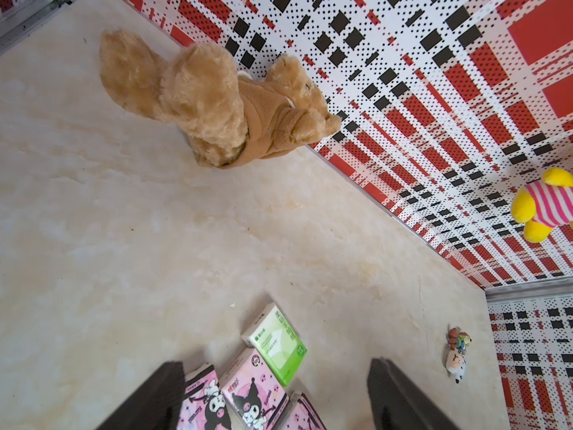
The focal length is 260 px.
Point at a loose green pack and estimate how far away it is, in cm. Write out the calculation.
Position in the image: (277, 345)
Edge pixels: (257, 318), (298, 367)
Apparent span = √((298 − 257)² + (367 − 318)²) = 64 px
Actual span ≈ 7.8 cm
Distance = focal length × actual span ÷ apparent span = 260 × 7.8 ÷ 64 = 31.7 cm
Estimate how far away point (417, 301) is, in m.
0.574
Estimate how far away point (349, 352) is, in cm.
41.2
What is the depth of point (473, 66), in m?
0.379
